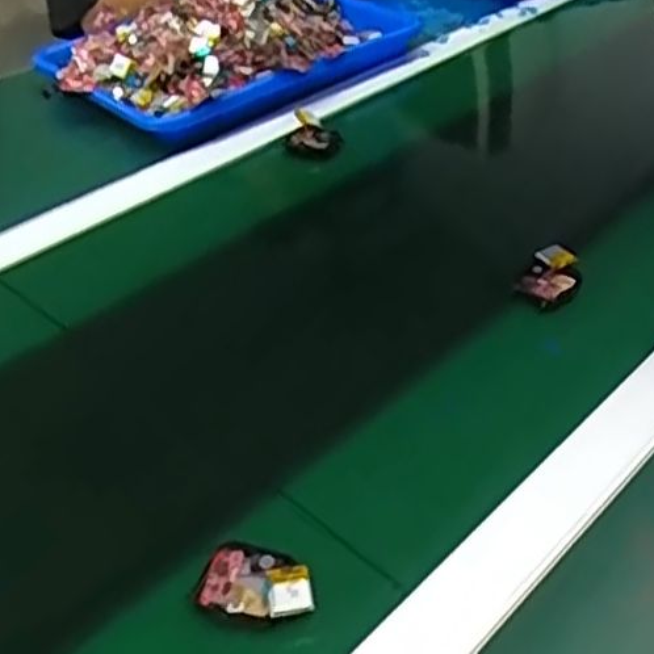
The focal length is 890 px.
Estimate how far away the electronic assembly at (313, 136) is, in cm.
79.1
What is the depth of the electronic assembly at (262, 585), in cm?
41.7
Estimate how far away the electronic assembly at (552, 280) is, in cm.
60.7
